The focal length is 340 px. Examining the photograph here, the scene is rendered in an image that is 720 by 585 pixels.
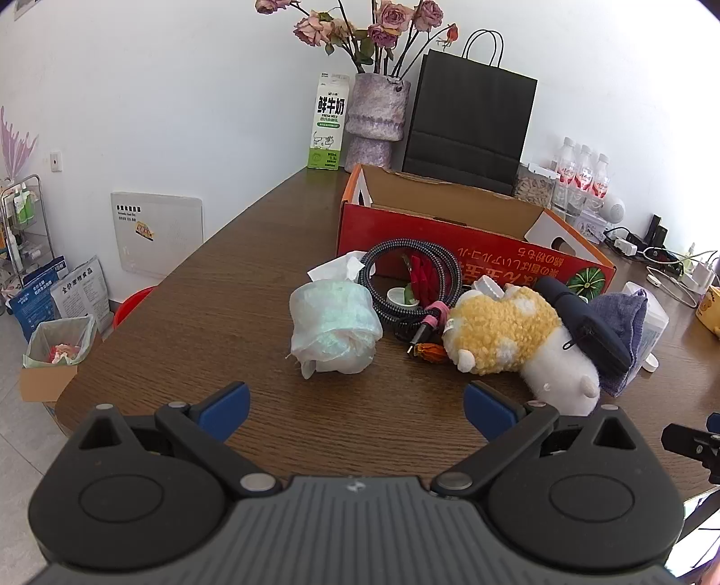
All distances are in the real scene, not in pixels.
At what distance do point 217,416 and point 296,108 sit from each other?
844mm

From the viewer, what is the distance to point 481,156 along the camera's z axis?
0.654 m

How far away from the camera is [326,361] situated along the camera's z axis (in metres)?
0.193

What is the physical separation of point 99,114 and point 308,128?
800mm

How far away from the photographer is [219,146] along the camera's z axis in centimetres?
82.1

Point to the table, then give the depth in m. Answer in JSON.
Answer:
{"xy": [253, 270], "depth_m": 0.321}

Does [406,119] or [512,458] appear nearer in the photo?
[512,458]

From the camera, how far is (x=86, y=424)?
0.066 metres

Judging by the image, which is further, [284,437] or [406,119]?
[406,119]

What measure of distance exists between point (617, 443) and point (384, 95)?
0.717 meters

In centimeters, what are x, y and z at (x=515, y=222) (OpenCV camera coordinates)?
(26.7, -13.3, 51.5)

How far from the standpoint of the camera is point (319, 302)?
19.9cm

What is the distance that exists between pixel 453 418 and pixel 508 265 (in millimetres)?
186

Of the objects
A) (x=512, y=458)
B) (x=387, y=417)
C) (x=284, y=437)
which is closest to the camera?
(x=512, y=458)

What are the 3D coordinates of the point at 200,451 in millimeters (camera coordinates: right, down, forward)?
(-37, 35, 67)

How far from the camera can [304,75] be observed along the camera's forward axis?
2.293ft

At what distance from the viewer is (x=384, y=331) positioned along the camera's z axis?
0.886 ft

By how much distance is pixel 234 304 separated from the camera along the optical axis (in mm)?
271
